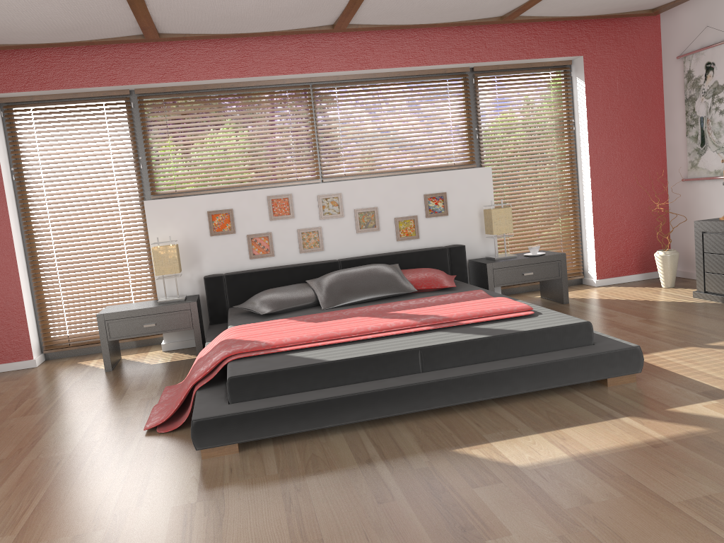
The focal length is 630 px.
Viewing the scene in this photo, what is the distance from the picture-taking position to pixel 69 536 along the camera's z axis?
2175mm

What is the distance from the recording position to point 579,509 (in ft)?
6.58

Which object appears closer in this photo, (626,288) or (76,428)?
(76,428)

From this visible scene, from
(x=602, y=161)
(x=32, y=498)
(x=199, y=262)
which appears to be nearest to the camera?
(x=32, y=498)

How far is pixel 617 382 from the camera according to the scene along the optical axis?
3123 millimetres

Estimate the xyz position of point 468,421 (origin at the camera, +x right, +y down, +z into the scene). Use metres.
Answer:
(0.48, 0.68, 2.85)

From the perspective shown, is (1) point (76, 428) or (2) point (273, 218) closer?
(1) point (76, 428)

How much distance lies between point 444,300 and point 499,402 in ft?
3.61

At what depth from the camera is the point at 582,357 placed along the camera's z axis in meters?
3.05

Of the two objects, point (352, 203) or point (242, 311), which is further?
point (352, 203)

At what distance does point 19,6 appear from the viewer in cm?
356

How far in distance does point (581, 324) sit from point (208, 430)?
189cm

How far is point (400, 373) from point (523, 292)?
3.24 metres

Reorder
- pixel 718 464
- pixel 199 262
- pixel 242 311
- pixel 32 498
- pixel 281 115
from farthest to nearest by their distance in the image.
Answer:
pixel 281 115
pixel 199 262
pixel 242 311
pixel 32 498
pixel 718 464

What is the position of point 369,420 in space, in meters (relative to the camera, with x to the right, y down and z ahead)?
(0.03, 0.68, 2.86)

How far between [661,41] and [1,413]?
6082mm

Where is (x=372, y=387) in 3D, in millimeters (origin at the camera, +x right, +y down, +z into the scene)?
(50, 534, 2878)

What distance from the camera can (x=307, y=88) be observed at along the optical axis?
17.6 ft

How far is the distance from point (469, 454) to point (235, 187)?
11.4 ft

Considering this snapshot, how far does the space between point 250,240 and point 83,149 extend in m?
1.54

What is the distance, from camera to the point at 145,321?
4.55m

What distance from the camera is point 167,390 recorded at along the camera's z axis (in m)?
3.81

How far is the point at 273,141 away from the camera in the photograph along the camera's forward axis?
5369 millimetres
